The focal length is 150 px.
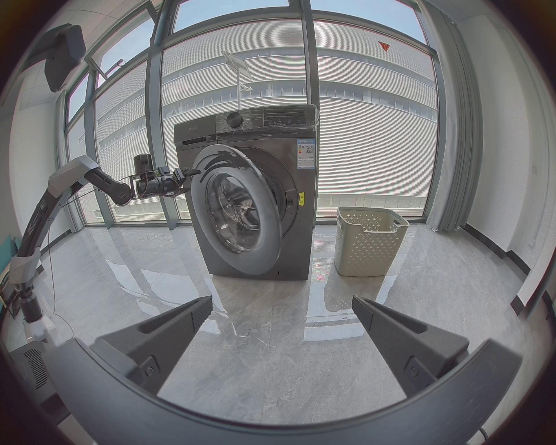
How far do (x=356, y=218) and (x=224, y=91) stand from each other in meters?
1.455

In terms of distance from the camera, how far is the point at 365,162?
3.926 feet

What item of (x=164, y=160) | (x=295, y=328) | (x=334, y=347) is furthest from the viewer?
(x=164, y=160)

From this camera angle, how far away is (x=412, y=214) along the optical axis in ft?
4.589

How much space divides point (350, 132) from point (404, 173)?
72.7 cm

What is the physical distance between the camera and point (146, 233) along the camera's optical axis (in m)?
1.367

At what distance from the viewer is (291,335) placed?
529 millimetres

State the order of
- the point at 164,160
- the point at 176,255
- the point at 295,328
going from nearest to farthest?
the point at 295,328 → the point at 176,255 → the point at 164,160

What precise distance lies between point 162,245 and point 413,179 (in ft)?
8.469

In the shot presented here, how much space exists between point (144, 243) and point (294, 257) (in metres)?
1.477

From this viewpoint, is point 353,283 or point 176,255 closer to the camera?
point 353,283

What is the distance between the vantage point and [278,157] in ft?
1.743

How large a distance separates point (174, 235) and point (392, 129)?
7.608 feet

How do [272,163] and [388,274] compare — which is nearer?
[272,163]

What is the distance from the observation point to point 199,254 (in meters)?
1.052

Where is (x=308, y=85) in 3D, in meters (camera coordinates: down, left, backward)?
(-1.057, -0.230, -0.904)

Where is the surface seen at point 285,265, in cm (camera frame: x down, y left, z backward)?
(21.9, -3.3, -75.2)

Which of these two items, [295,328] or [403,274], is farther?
[403,274]

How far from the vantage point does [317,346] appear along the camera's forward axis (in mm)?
479

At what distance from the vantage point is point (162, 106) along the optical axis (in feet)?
3.343

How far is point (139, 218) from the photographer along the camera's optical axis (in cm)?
157.6

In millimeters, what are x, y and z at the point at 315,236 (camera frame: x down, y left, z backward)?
(121, -307, -1229)

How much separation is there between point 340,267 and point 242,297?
1.852 ft
